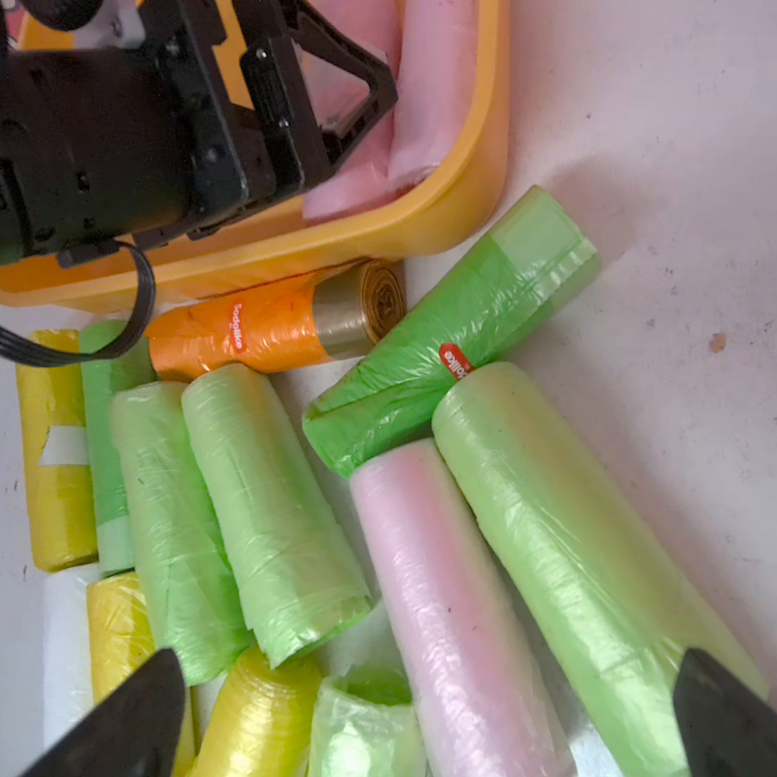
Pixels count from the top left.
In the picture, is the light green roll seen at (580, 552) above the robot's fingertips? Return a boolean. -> True
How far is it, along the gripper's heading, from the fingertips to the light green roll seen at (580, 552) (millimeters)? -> 79
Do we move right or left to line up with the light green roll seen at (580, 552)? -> right
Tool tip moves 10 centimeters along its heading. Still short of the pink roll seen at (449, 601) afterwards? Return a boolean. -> False
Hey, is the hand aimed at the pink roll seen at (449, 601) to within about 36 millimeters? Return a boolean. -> False
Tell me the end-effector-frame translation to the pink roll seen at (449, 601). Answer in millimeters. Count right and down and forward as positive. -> (7, 74, 84)
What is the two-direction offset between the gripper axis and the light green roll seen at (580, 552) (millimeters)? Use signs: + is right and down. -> (53, 47)
